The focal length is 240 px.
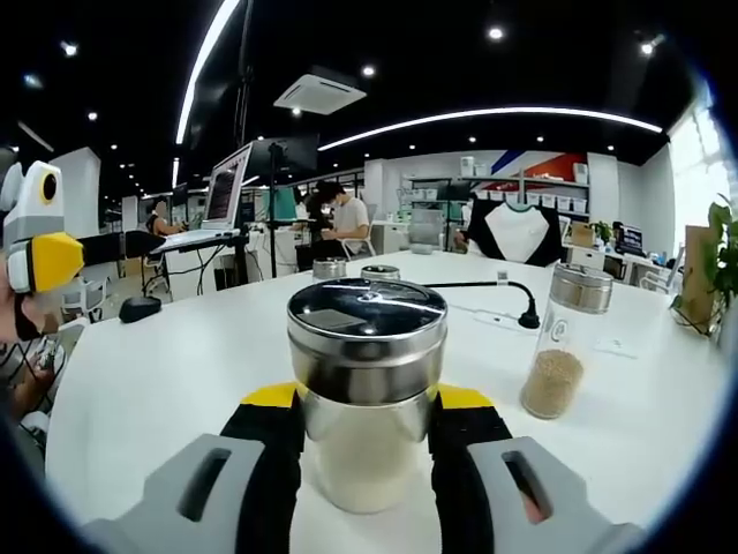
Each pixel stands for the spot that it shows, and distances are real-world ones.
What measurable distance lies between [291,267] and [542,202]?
4.23m

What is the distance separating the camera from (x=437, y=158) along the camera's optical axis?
16.460 feet

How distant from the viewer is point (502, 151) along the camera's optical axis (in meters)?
4.02

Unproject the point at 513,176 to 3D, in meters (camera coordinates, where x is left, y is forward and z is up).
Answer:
(-2.923, 3.905, 2.009)

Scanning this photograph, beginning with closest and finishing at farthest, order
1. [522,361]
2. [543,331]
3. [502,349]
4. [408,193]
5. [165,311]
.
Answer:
[543,331]
[522,361]
[502,349]
[165,311]
[408,193]

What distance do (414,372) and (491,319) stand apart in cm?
31.9

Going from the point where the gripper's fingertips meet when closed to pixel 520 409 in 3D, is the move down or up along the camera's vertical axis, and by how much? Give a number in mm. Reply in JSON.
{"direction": "down", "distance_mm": 56}

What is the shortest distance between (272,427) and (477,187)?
5.39 m

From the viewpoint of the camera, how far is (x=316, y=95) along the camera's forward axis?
91.71 inches

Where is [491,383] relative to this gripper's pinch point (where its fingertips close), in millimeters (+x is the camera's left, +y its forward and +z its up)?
(-107, 66, -46)

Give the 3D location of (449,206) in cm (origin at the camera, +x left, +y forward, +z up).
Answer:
(-122.9, 338.2, 105.8)

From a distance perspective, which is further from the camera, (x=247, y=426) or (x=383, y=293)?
(x=383, y=293)

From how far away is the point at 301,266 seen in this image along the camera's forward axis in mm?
2242

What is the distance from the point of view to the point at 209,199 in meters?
0.70

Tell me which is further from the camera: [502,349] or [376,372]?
[502,349]

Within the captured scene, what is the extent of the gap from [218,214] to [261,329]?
495 millimetres

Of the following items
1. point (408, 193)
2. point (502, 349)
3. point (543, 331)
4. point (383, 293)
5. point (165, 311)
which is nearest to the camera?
point (383, 293)

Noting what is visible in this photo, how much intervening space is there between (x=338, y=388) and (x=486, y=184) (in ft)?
17.64

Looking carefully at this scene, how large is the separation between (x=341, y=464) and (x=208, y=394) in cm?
17.0

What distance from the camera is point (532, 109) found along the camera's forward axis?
2.05 metres

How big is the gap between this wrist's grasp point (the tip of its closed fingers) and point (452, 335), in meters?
0.20

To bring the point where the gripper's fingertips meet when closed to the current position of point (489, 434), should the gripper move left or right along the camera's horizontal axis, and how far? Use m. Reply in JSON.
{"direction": "right", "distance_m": 0.027}

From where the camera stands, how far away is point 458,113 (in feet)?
9.04

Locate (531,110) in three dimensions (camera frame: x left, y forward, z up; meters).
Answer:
(-2.167, 2.084, 2.199)

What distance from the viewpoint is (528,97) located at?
7.063 ft

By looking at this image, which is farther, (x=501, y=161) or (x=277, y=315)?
(x=501, y=161)

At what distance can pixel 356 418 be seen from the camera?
0.218ft
